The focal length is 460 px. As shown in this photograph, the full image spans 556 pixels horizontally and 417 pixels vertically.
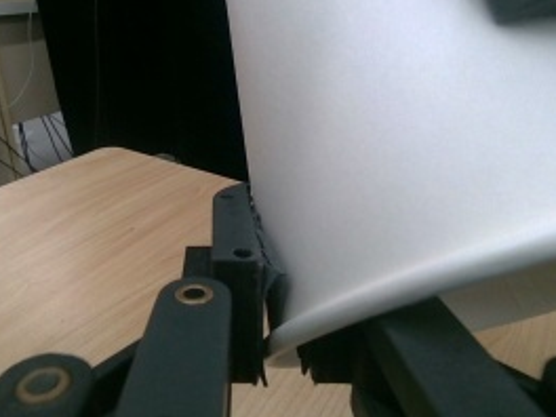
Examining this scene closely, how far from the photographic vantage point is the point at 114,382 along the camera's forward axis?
0.215 feet

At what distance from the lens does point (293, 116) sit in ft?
0.30

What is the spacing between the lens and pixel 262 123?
10.0 centimetres

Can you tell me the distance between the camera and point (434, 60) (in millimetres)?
74

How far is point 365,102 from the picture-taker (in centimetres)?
7.8

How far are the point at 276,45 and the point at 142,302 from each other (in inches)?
10.25

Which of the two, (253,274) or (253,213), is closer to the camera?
(253,274)

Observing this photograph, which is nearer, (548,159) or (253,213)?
(548,159)

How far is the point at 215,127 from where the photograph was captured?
1.27m

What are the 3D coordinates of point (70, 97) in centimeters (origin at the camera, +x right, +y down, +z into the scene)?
(-64.5, -34.5, 134.7)

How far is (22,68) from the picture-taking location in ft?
4.68

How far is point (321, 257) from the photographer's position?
8.1 centimetres

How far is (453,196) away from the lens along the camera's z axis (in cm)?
6.9

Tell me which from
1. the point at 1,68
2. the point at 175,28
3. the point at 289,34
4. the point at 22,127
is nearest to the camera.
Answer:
the point at 289,34

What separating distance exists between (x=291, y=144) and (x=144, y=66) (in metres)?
1.35

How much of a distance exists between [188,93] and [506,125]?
1284 millimetres

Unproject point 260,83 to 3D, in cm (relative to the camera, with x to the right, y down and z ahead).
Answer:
(-0.4, -2.8, 10.2)

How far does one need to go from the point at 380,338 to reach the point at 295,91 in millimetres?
48

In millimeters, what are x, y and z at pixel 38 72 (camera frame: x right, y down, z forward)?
(-828, -472, 1484)

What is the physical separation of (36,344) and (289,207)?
0.834 ft

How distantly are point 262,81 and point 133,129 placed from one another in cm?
140.8

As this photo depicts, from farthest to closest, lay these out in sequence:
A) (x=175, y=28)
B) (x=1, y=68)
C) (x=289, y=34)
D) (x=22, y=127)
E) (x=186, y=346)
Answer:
(x=22, y=127)
(x=1, y=68)
(x=175, y=28)
(x=289, y=34)
(x=186, y=346)

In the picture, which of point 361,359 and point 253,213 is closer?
point 361,359
